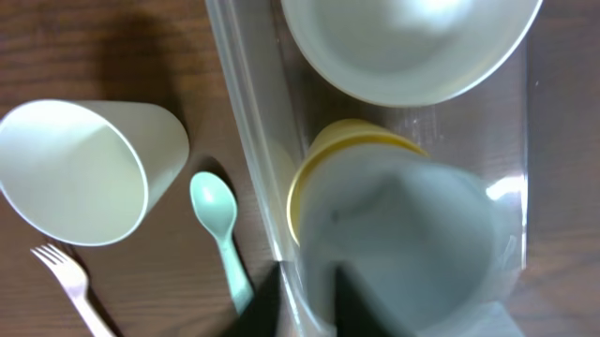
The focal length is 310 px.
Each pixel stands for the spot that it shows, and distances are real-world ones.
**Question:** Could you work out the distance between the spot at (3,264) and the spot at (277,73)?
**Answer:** Roughly 296 millimetres in a straight line.

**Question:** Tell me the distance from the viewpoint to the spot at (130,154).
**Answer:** About 226 millimetres.

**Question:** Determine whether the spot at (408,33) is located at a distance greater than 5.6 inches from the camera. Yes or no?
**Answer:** yes

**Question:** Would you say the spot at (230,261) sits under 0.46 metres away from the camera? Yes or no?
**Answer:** yes

